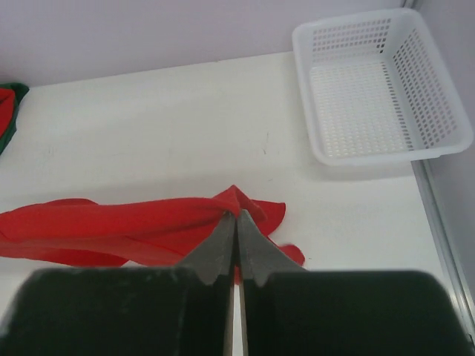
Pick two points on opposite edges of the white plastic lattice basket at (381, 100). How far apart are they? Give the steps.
True span ≈ 26.3 cm
Edge pixels: (302, 100), (449, 76)
Apparent span = √((449 - 302)² + (100 - 76)²) = 149 px
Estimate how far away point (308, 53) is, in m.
0.661
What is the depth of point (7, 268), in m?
0.618
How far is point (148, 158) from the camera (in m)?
0.673
